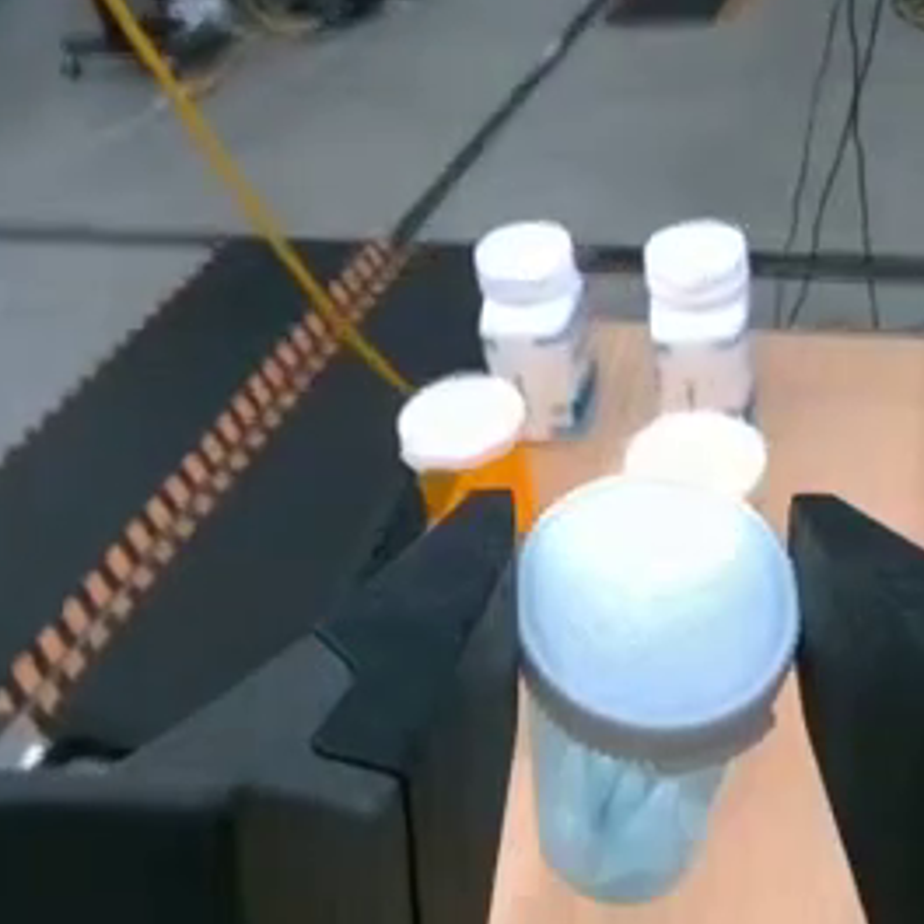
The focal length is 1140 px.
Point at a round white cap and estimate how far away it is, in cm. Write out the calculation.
Location: (698, 449)
Edges: (636, 435), (766, 464)
Size in the image = √((766 - 636)² + (464 - 435)²) = 133 px
Real size ≈ 4.4 cm
Distance = focal length × real size / size in the image = 1140 × 4.4 / 133 = 37.7 cm
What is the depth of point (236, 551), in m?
1.93
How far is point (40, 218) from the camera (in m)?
3.29
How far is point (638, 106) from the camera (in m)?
3.26
